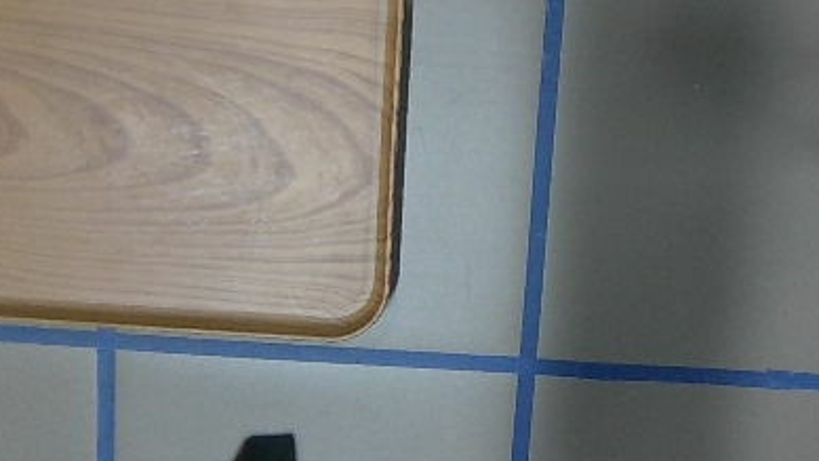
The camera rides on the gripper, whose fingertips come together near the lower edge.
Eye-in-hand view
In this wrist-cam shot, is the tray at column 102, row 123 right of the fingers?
no

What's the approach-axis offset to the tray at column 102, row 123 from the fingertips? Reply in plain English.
The approach depth from the fingertips to the tray at column 102, row 123 is about 38 centimeters.

